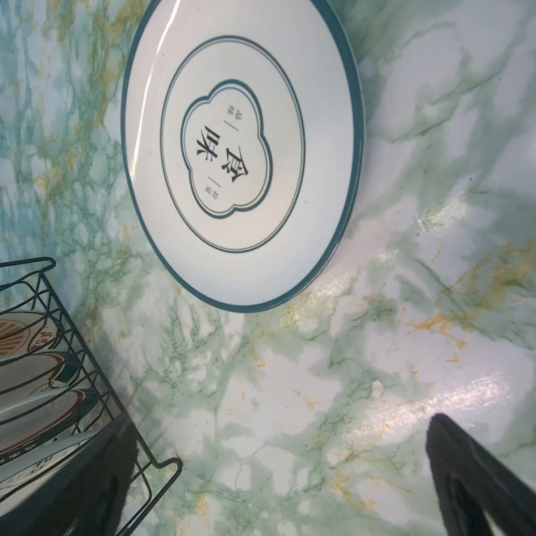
(1) Before approaching the white dark-rimmed plate at (48, 458), how far must I move horizontally and vertically to be lined up in centimetres? Roughly is fine.
Solution: Left 22 centimetres; down 19 centimetres
(2) gripper pushed 8 centimetres where it points... still short of the white dark-rimmed plate at (48, 458)?
Solution: Yes
